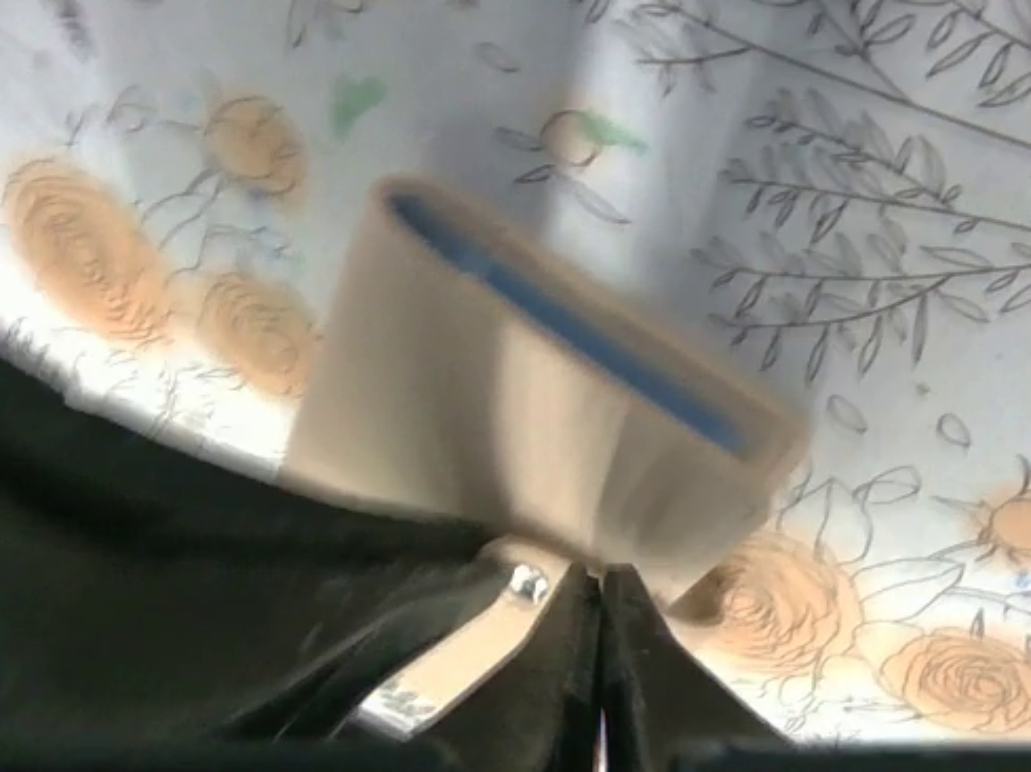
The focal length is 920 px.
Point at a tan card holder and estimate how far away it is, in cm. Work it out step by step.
Location: (515, 410)
Endpoints: (327, 320), (787, 474)
Size in the image = √((787 - 327)² + (474 - 320)²) = 485 px
Real size ≈ 8.3 cm
Distance = focal length × real size / size in the image = 920 × 8.3 / 485 = 15.7 cm
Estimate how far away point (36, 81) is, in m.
0.159
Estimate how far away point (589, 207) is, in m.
0.134
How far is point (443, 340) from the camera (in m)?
0.144
